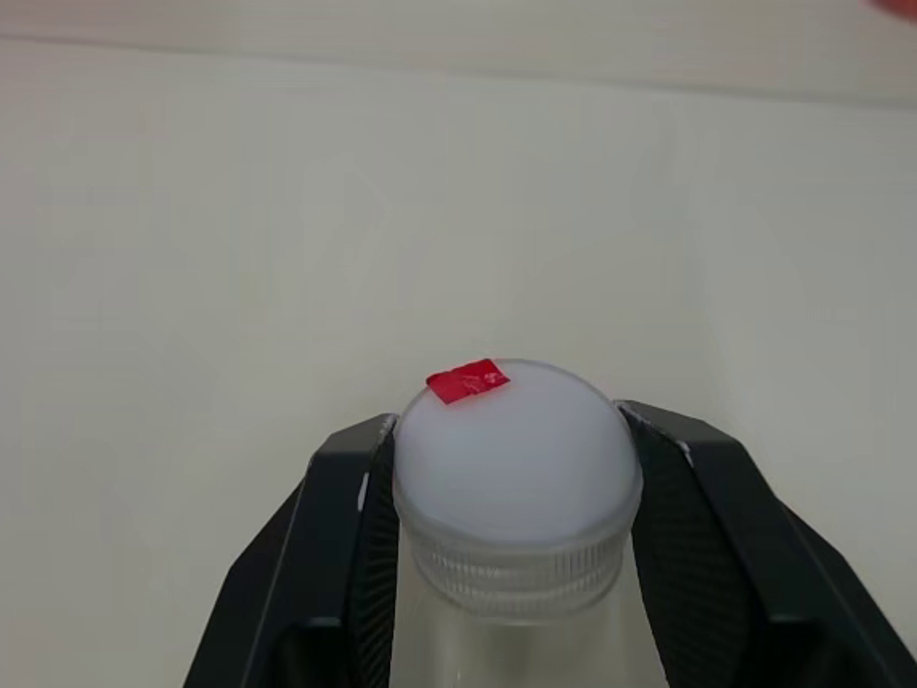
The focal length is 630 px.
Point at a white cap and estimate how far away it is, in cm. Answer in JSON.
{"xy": [516, 478], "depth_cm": 8.0}
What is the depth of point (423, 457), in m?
0.08
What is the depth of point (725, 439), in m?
0.07
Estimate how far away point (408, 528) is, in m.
0.08
